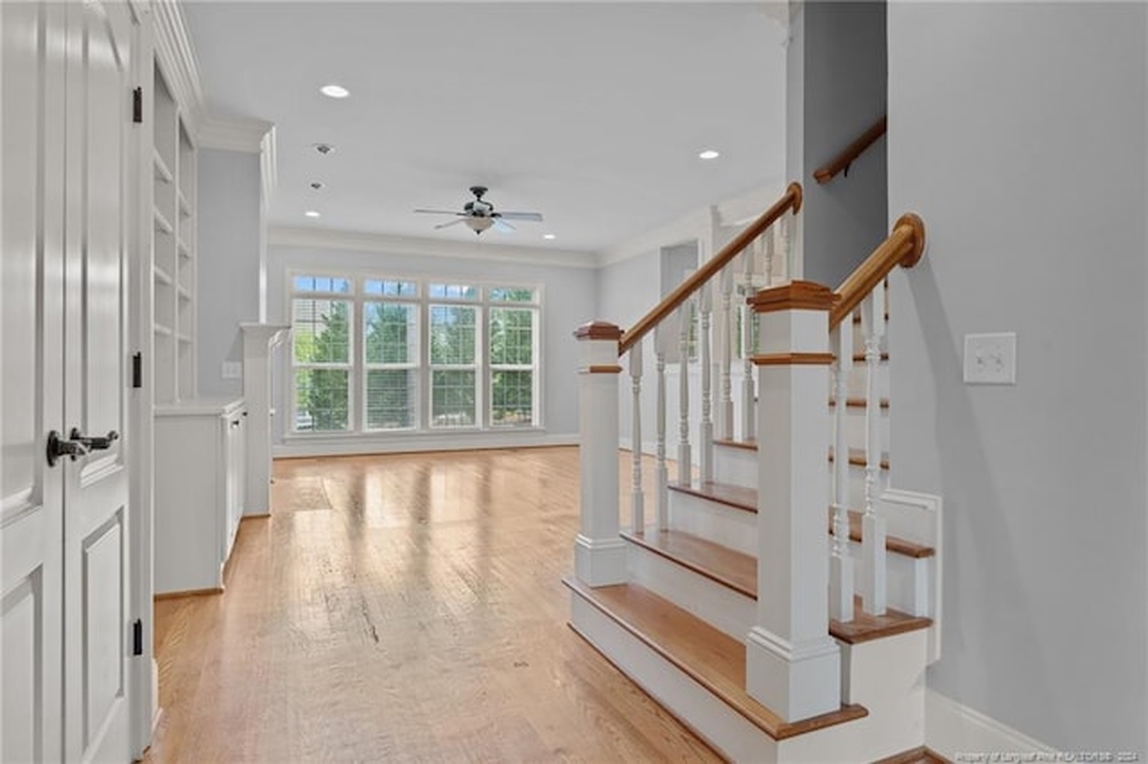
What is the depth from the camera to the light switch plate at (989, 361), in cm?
170.2
